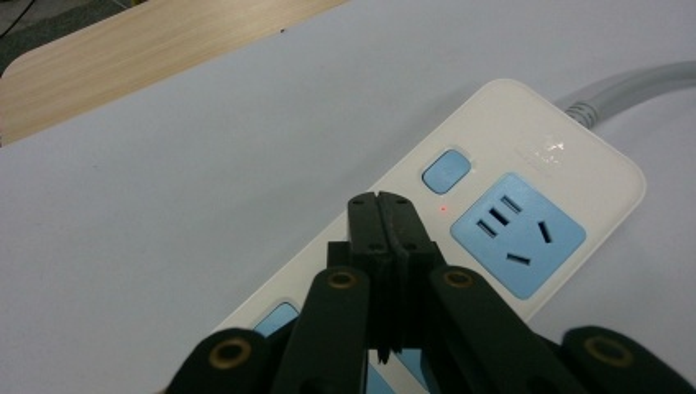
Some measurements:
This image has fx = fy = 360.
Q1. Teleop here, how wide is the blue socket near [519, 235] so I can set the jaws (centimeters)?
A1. Maybe 3.4 centimeters.

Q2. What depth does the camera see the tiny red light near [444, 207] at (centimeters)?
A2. About 13.0 centimeters from the camera.

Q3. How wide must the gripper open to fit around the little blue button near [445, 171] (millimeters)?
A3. About 12 millimeters, judging by the image.

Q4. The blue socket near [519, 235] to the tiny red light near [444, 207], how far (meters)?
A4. roughly 0.027 meters

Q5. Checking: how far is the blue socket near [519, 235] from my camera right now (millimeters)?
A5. Its depth is about 123 millimeters.

